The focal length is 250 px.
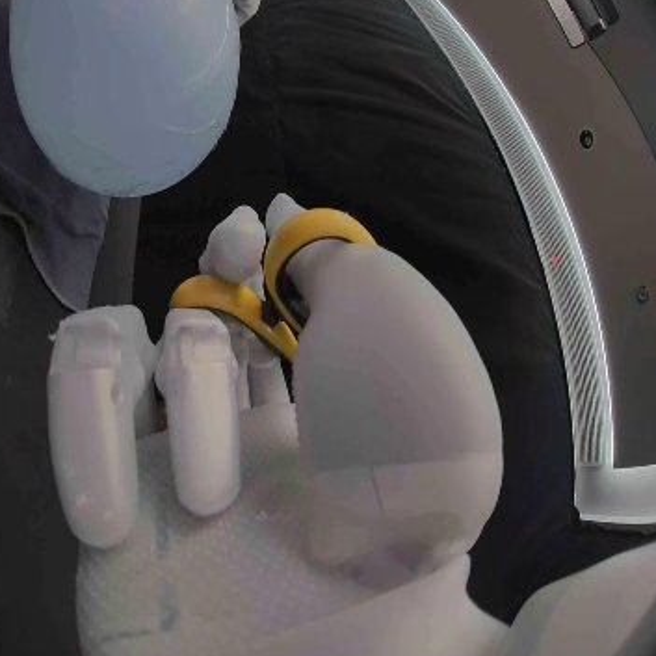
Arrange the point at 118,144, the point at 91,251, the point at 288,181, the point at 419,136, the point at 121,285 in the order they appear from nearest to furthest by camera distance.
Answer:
the point at 118,144 → the point at 91,251 → the point at 121,285 → the point at 288,181 → the point at 419,136

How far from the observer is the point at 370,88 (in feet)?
3.07

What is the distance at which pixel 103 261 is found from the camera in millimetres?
218

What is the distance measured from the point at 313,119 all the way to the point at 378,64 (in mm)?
586

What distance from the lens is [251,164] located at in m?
0.72

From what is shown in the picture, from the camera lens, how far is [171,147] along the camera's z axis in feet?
0.41

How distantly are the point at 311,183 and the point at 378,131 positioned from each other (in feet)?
1.31

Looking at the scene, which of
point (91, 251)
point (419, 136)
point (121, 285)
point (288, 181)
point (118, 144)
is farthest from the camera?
point (419, 136)

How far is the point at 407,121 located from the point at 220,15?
1.14 meters

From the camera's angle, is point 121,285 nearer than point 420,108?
Yes

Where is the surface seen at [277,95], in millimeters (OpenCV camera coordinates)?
(-179, -728, 788)

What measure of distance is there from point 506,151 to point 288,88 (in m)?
1.24

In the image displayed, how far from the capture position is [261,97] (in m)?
0.77

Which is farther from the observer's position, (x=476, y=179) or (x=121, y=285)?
(x=476, y=179)

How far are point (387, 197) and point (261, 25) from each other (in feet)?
3.23

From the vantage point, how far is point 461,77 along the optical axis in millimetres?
1170

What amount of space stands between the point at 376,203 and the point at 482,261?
517 millimetres

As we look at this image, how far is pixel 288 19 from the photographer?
890 millimetres

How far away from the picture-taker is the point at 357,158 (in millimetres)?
840

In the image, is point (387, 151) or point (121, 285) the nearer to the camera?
point (121, 285)

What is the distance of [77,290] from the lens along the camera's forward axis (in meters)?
0.17

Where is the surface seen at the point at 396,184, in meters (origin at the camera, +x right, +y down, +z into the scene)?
(0.273, -0.426, 0.873)

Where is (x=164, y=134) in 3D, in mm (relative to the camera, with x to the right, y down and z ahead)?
(-102, -96, 115)
